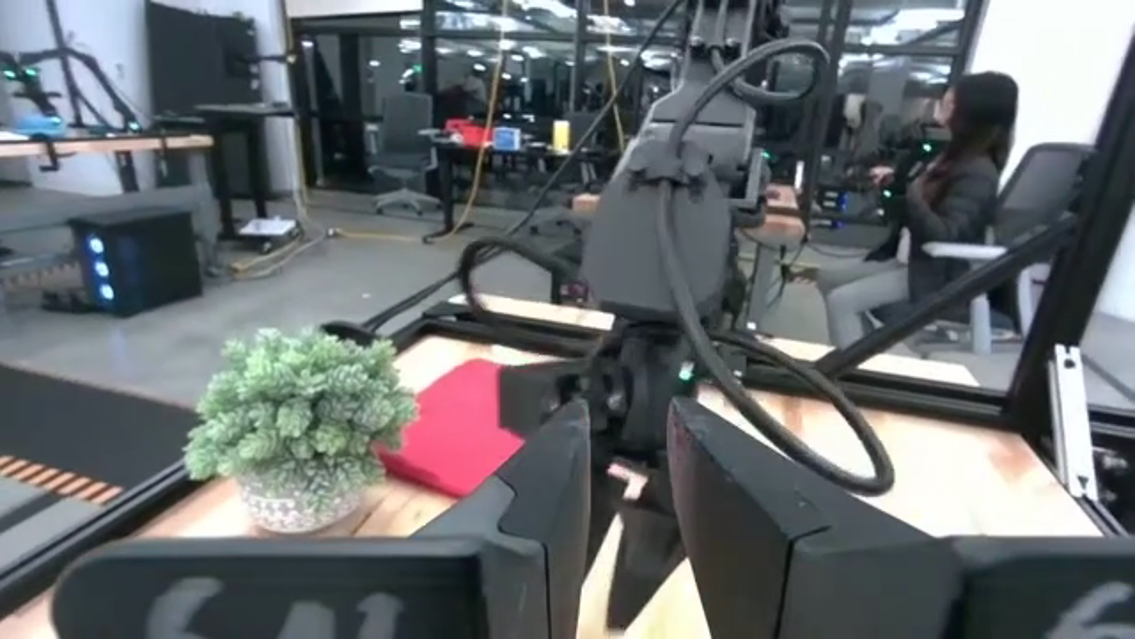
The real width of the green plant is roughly 13.3 cm.
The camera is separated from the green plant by 38.4 cm.
